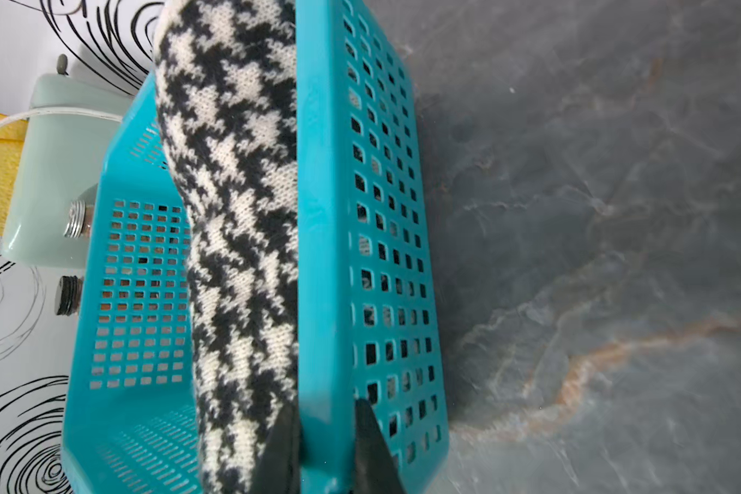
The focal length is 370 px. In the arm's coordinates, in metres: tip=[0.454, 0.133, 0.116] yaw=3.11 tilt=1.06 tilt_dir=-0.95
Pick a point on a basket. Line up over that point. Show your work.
Basket: at (369, 348)
Where the gripper would land: (501, 383)
Error right in the image ≈ -0.004 m
Error up in the image ≈ 0.015 m
Image right, in the arm's axes = (cos(yaw), sin(yaw)) = (cos(3.11), sin(3.11)) = (-1.000, 0.032)
Image up, in the arm's axes = (-sin(yaw), cos(yaw)) = (-0.032, -1.000)
Move = error right · image right + error up · image up = -0.004 · (-1.000, 0.032) + 0.015 · (-0.032, -1.000) = (0.004, -0.015) m
Goal = tip + move = (0.454, 0.133) + (0.004, -0.015) = (0.458, 0.118) m
Distance to move = √(0.004² + (-0.015)²) = 0.016 m
Lined up before the move (within 0.02 m)? 0.016 < 0.02, so yes
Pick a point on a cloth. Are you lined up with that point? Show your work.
Cloth: at (223, 53)
Where the gripper would land: (501, 383)
Error right in the image ≈ -0.056 m
Error up in the image ≈ 0.131 m
Image right, in the arm's axes = (cos(yaw), sin(yaw)) = (cos(3.11), sin(3.11)) = (-1.000, 0.032)
Image up, in the arm's axes = (-sin(yaw), cos(yaw)) = (-0.032, -1.000)
Move = error right · image right + error up · image up = -0.056 · (-1.000, 0.032) + 0.131 · (-0.032, -1.000) = (0.052, -0.133) m
Goal = tip + move = (0.454, 0.133) + (0.052, -0.133) = (0.506, 0.000) m
Distance to move = √(0.052² + (-0.133)²) = 0.143 m
Lined up (within 0.02 m)? 0.143 ≥ 0.02, so no
